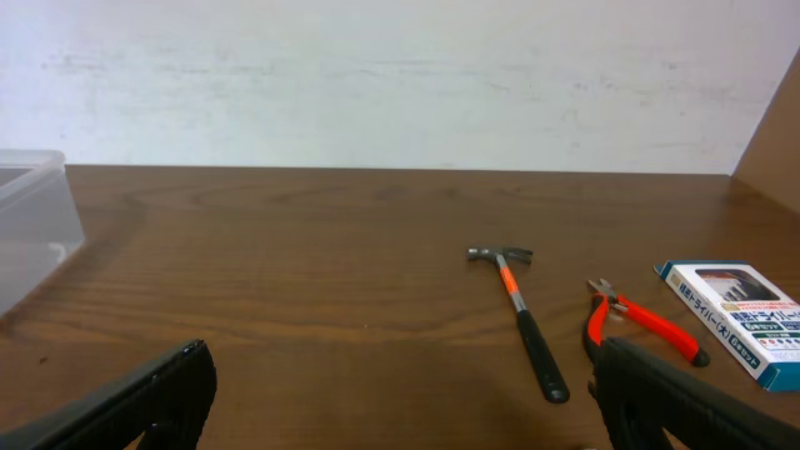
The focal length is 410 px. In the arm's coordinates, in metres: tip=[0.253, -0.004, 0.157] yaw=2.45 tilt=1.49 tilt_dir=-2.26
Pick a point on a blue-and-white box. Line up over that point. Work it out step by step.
Blue-and-white box: at (738, 314)
Where the gripper would land: below the image
Error right in the image ≈ 0.278 m
Error up in the image ≈ 0.188 m
Image right, in the arm's axes = (cos(yaw), sin(yaw)) = (cos(2.45), sin(2.45)) = (-0.770, 0.638)
Image up, in the arm's axes = (-sin(yaw), cos(yaw)) = (-0.638, -0.770)
Move = error right × image right + error up × image up = 0.278 × (-0.770, 0.638) + 0.188 × (-0.638, -0.770) = (-0.334, 0.033) m
Target = tip + move = (0.253, -0.004) + (-0.334, 0.033) = (-0.081, 0.029) m
Length of the move = √((-0.334)² + 0.033²) = 0.336 m
Lined up before the move (within 0.02 m)? 0.336 ≥ 0.02, so no
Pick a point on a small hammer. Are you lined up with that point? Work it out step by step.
Small hammer: at (524, 316)
Where the gripper would land: below the image
Error right in the image ≈ 0.105 m
Error up in the image ≈ 0.192 m
Image right, in the arm's axes = (cos(yaw), sin(yaw)) = (cos(2.45), sin(2.45)) = (-0.770, 0.638)
Image up, in the arm's axes = (-sin(yaw), cos(yaw)) = (-0.638, -0.770)
Move = error right × image right + error up × image up = 0.105 × (-0.770, 0.638) + 0.192 × (-0.638, -0.770) = (-0.203, -0.081) m
Target = tip + move = (0.253, -0.004) + (-0.203, -0.081) = (0.050, -0.085) m
Length of the move = √((-0.203)² + (-0.081)²) = 0.219 m
Lined up (within 0.02 m)? 0.219 ≥ 0.02, so no
